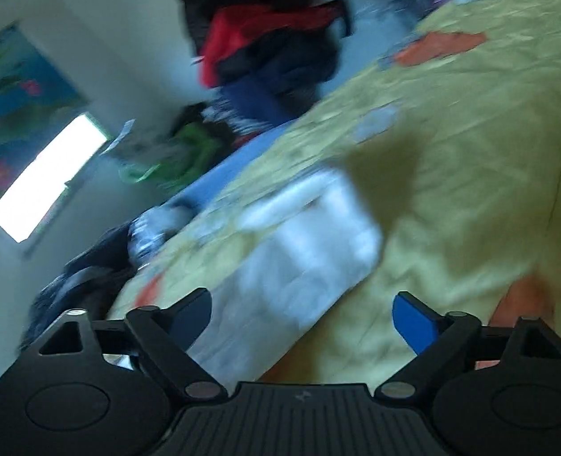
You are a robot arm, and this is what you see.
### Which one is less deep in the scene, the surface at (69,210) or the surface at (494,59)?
surface at (494,59)

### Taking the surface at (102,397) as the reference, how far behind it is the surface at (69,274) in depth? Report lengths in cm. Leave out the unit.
82.0

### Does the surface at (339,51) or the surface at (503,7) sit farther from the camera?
surface at (339,51)

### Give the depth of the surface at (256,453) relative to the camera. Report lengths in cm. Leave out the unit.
4.2

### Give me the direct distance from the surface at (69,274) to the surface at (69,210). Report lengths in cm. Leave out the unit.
131.4

